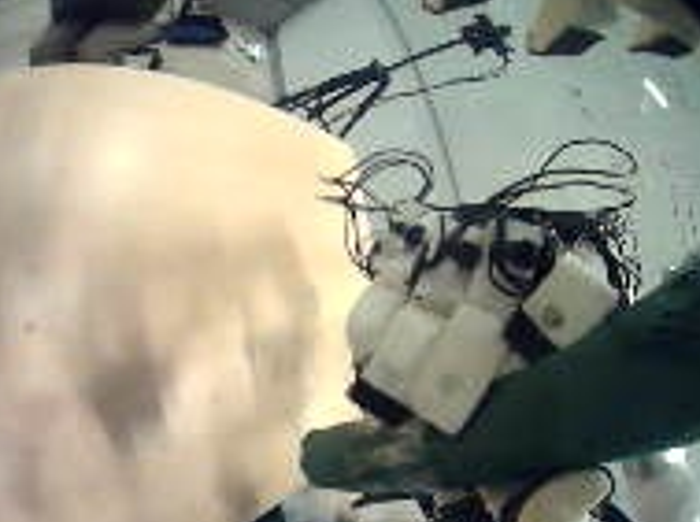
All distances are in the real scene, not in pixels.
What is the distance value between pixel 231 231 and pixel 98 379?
0.944 feet

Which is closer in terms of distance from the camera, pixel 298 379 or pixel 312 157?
pixel 298 379

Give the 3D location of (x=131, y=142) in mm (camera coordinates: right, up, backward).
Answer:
(-293, 195, -330)

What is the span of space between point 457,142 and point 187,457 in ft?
4.436

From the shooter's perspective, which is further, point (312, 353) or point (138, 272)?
point (312, 353)

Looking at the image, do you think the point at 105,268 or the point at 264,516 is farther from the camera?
the point at 264,516

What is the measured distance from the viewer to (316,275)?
578mm

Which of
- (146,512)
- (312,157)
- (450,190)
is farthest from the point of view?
(450,190)

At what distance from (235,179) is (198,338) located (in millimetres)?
278

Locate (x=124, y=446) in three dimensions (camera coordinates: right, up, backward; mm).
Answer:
(-263, -187, -204)

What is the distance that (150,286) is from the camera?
0.995ft

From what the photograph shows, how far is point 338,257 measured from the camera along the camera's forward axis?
660 mm

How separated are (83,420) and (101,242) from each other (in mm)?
208

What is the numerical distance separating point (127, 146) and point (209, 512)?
0.533 meters

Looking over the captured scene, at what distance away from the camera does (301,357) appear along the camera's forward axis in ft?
1.573

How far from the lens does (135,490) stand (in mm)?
187

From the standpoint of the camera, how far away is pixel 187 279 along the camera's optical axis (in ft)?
1.145

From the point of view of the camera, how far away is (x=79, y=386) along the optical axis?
19.5 centimetres

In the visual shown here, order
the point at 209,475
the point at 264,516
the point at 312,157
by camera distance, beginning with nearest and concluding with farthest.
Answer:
the point at 209,475 < the point at 264,516 < the point at 312,157

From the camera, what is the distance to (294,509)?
1.216 feet

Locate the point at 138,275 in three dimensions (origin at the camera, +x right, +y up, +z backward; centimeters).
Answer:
(-25.9, 0.0, -29.6)

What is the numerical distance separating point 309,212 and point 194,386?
0.419 meters

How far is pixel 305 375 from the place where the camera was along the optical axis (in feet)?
1.552
